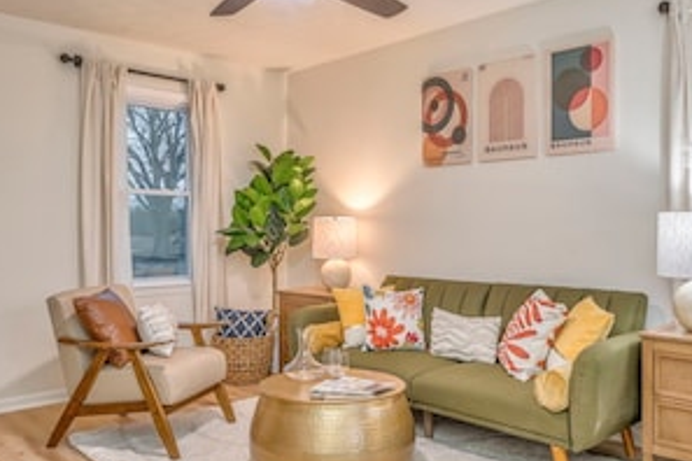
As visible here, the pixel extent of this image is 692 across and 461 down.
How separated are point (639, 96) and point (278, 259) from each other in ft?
9.04

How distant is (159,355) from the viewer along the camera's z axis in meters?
3.47

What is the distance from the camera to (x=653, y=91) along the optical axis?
3305 millimetres

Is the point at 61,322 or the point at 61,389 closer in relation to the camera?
the point at 61,322

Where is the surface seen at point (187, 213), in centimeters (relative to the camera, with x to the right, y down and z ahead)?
(-117, -13, 490)

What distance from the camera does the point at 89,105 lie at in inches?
171

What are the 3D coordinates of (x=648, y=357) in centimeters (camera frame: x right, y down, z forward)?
(130, 55, 280)

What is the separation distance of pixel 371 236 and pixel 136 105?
6.25 feet

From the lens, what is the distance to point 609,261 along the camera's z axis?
11.4 feet

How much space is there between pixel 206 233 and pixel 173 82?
3.67ft

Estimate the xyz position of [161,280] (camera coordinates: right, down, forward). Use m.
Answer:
(-1.32, 0.36, 4.76)

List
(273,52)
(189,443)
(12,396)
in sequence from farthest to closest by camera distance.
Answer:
(273,52), (12,396), (189,443)

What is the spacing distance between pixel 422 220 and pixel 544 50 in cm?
132

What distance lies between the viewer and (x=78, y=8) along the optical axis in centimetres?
393

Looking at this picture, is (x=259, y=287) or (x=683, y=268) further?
(x=259, y=287)

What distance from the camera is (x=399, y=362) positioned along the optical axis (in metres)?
3.51

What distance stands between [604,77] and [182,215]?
304cm

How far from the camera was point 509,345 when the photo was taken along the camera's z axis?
3.20m

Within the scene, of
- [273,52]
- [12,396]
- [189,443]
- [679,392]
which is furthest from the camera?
[273,52]

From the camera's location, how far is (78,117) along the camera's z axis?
14.3ft

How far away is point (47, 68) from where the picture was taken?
4260 millimetres

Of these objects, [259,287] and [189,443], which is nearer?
[189,443]

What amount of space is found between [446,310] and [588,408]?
1.28 metres
